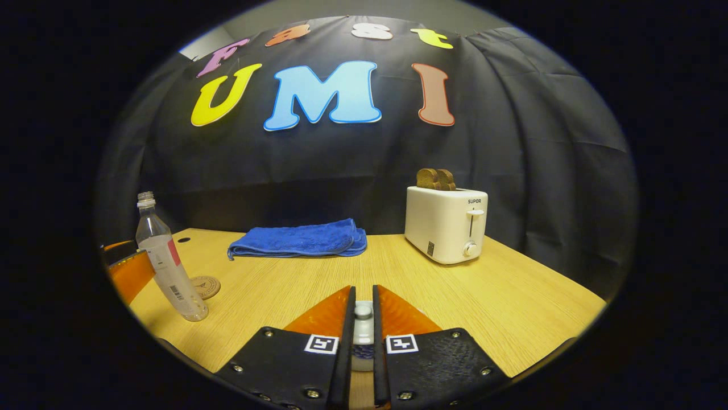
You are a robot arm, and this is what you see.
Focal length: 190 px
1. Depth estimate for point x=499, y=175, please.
Approximately 19.3 inches.
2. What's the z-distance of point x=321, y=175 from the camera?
Approximately 19.3 inches.
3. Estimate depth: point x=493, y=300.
Approximately 7.4 inches.
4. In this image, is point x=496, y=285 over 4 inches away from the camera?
Yes.
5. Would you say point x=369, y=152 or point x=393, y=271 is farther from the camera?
Point x=369, y=152.
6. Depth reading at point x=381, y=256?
Approximately 15.5 inches.
